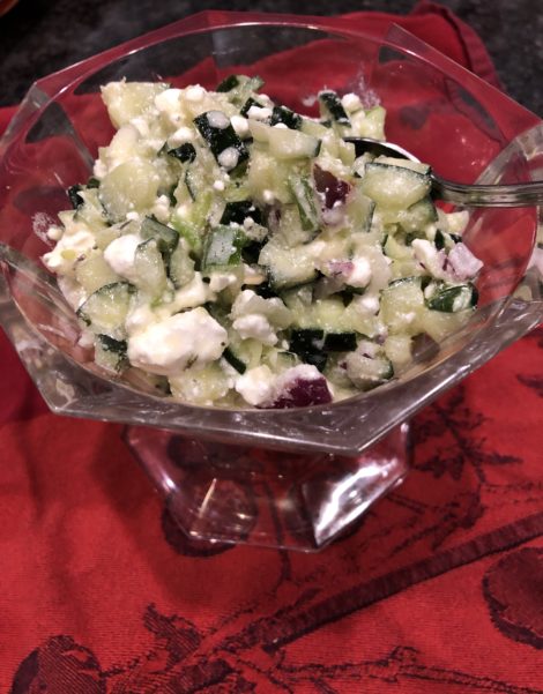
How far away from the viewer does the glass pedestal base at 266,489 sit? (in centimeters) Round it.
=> That's 28 cm.
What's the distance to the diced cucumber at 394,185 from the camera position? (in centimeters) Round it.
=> It's roughly 23 cm from the lens.
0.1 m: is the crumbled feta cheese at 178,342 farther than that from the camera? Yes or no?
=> Yes
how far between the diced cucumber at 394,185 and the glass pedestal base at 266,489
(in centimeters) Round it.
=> About 9 cm, straight-line.
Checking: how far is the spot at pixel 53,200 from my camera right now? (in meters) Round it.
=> Looks like 0.26 m.
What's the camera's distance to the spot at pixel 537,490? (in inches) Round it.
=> Maybe 10 in.
